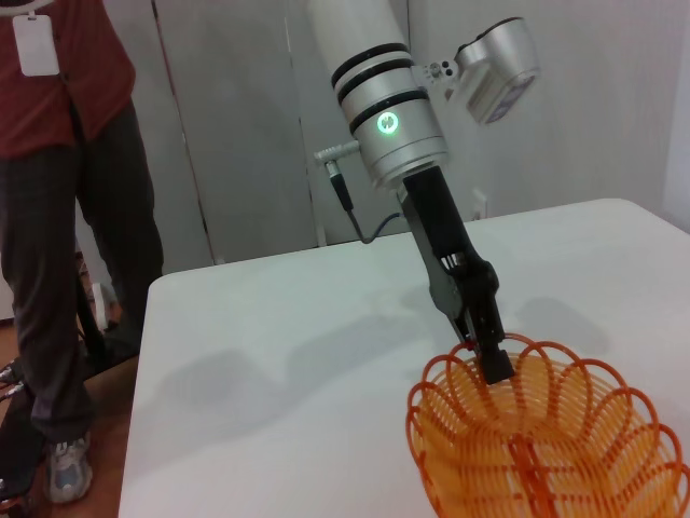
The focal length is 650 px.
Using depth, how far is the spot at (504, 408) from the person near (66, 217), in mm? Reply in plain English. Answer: The distance from the spot at (504, 408) to the person near (66, 217) is 1121 mm.
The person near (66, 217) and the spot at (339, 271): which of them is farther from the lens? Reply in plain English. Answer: Between the person near (66, 217) and the spot at (339, 271), the more distant from the lens is the person near (66, 217).
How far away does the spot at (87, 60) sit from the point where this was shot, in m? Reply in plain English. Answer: The camera sees the spot at (87, 60) at a depth of 1.238 m.
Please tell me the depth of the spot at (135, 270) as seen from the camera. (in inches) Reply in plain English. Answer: In camera coordinates, the spot at (135, 270) has a depth of 61.7 in.
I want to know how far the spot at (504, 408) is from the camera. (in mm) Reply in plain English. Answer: The spot at (504, 408) lies at roughly 424 mm from the camera.
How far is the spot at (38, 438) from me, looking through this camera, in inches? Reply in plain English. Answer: The distance between the lens and the spot at (38, 438) is 61.9 in.
